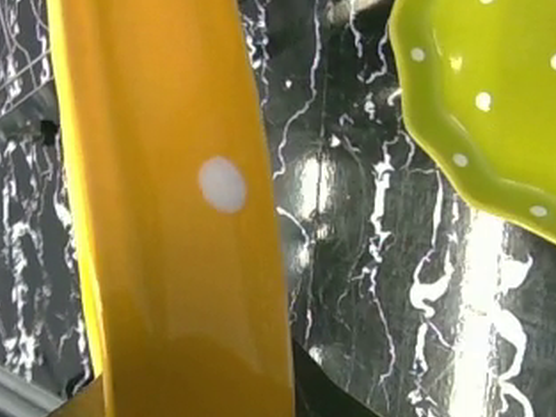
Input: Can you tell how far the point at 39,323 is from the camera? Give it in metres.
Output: 0.639 metres
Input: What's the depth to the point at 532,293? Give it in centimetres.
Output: 34.3 centimetres
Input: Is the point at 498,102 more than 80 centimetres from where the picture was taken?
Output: no
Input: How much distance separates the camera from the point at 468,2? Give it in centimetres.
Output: 34.2 centimetres
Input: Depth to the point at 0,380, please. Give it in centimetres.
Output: 69.9 centimetres
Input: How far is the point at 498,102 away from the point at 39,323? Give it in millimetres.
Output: 474 millimetres
